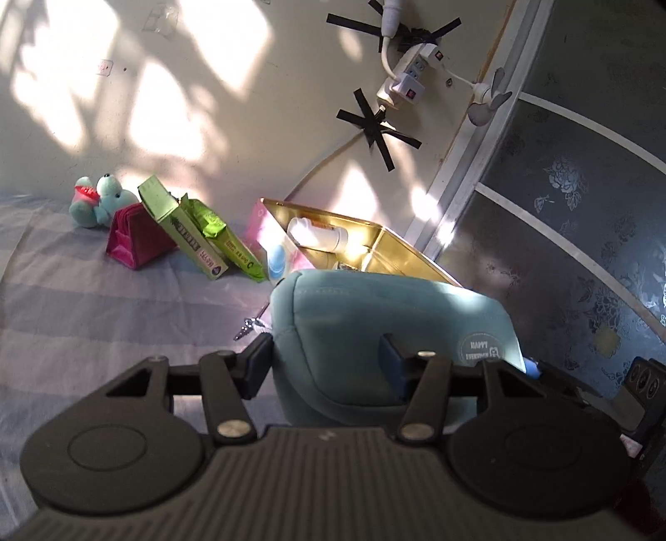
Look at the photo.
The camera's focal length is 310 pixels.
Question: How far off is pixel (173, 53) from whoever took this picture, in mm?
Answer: 336 millimetres

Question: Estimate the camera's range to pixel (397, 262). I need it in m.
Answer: 0.642 metres

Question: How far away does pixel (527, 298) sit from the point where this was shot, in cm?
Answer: 58.3 centimetres

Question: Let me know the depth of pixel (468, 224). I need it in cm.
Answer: 72.0 centimetres

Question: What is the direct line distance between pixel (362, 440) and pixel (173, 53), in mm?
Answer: 505 millimetres

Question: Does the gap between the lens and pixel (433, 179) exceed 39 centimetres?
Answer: Yes

